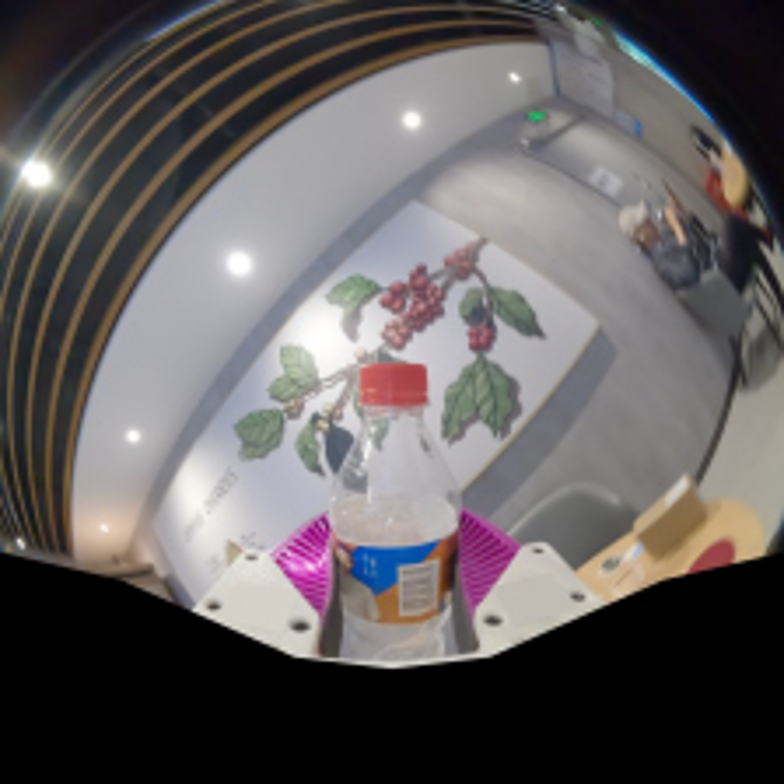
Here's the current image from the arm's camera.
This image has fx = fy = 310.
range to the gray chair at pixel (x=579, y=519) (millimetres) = 790
